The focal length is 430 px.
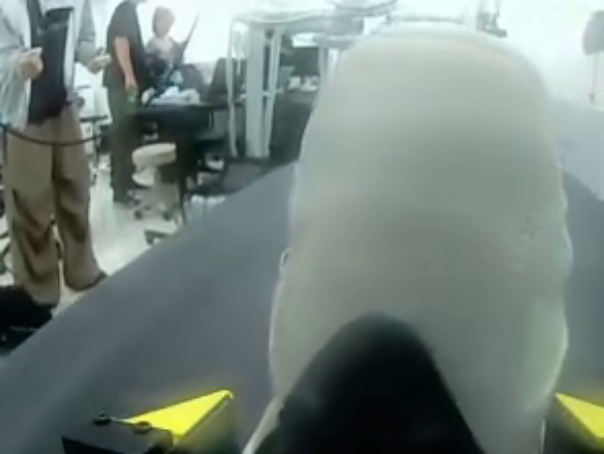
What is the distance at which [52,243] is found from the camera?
1796mm

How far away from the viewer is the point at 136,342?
0.19 metres

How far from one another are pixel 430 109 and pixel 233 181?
209.6cm

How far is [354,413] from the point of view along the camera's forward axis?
0.220ft

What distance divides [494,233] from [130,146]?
11.061ft

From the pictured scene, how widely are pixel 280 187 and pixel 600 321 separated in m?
0.34

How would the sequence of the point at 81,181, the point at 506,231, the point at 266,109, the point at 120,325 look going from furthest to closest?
the point at 266,109 > the point at 81,181 > the point at 120,325 > the point at 506,231

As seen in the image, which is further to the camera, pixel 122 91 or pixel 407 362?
pixel 122 91

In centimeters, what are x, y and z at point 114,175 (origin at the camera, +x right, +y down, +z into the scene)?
(-149.6, -40.2, 318.3)

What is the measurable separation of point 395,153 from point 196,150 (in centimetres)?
275.5

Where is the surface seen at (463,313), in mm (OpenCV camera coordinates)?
(24, 13, 61)

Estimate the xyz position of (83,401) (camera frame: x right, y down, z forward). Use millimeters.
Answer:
(-94, 69, 153)

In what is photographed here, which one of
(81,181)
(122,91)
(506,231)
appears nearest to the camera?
(506,231)

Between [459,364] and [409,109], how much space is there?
0.135ft

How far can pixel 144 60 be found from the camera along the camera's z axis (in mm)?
3038

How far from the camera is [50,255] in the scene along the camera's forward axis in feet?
5.86

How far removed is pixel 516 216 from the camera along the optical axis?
0.06m

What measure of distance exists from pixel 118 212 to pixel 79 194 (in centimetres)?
127.6

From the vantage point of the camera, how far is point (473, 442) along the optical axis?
6.3 centimetres

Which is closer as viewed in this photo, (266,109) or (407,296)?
(407,296)

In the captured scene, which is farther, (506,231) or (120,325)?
(120,325)

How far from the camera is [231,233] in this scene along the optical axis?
0.33m

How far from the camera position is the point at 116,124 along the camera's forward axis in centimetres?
300.9
